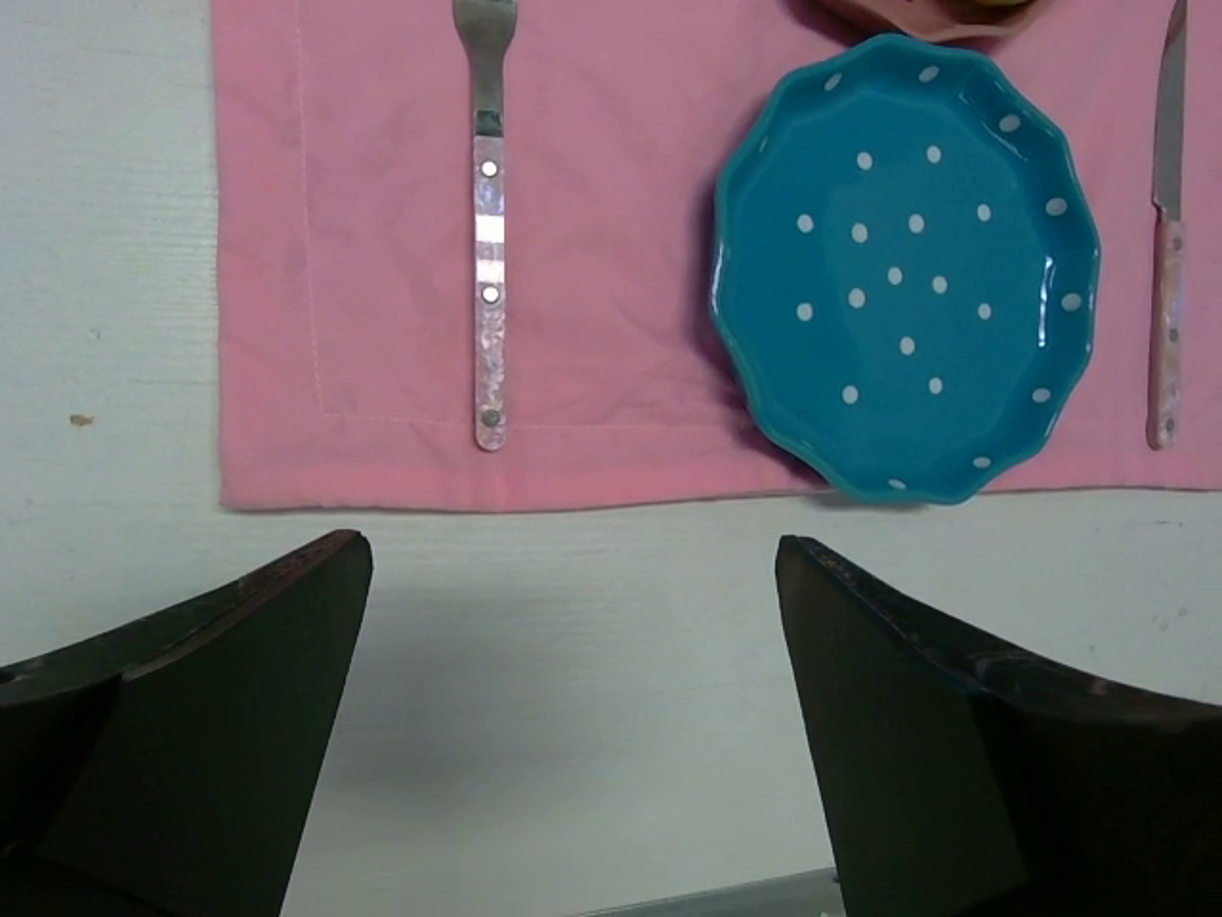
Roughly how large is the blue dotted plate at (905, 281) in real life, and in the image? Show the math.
Actual span ≈ 19.0 cm
Edges: (897, 498), (915, 40)
Span in the image = √((915 − 897)² + (498 − 40)²) = 458 px
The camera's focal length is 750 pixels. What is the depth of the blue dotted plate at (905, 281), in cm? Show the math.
Depth = focal length × actual span ÷ span in the image = 750 × 19.0 ÷ 458 = 31.1 cm
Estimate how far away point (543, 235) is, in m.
0.287
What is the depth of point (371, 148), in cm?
26.7
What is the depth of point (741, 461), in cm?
31.4
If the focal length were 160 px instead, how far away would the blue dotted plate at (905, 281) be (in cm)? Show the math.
Depth = focal length × actual span ÷ span in the image = 160 × 19.0 ÷ 458 = 6.6 cm
